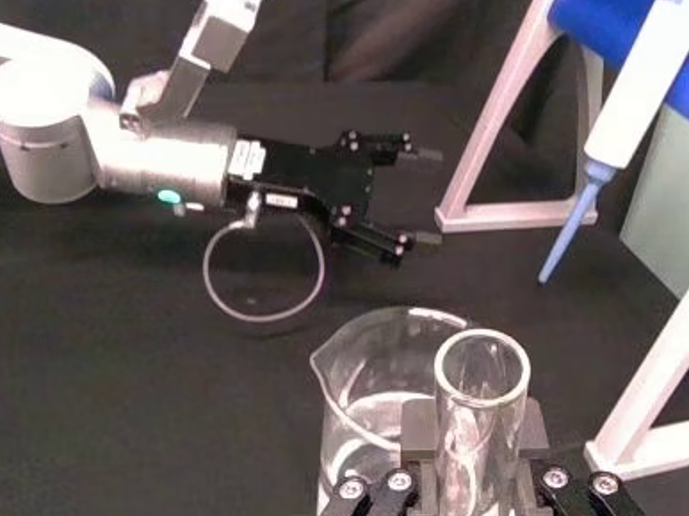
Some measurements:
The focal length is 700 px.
Input: What's the distance to the spot at pixel (680,212) from the camera position? [centimetres]
Output: 94.9 cm, roughly.
Input: What's the distance to the spot at pixel (209,111) from the camera position? [centimetres]
Output: 81.5 cm, roughly.
Input: What's the distance to the spot at pixel (647,417) from the camera position? [centimetres]
Output: 40.4 cm, roughly.
Input: What's the distance to the spot at pixel (654,56) from the camera position? [centimetres]
Output: 38.6 cm, roughly.
Input: What's the distance to the spot at pixel (84,467) from the camera position? [centimetres]
Output: 42.4 cm, roughly.
Input: What's the distance to the spot at pixel (682,273) from the camera position? [centimetres]
Output: 97.1 cm, roughly.
Input: Using depth, how far is the spot at pixel (647,417) from the spot at pixel (84,467)? [centimetres]
Output: Approximately 32.6 cm.
